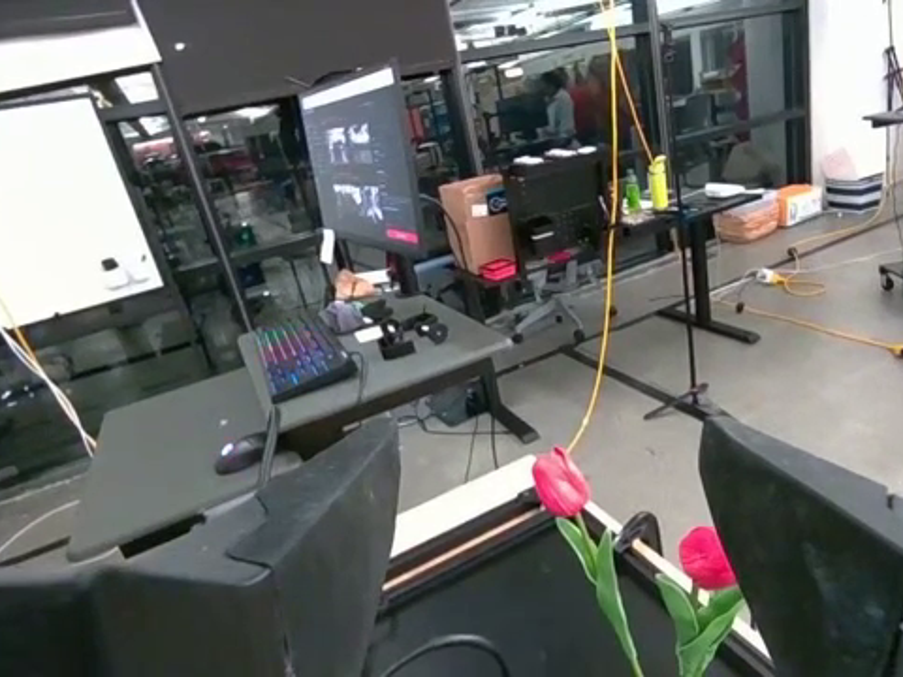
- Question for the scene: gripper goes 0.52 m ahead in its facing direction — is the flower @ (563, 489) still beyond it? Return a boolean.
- False
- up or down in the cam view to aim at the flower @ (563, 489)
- Down
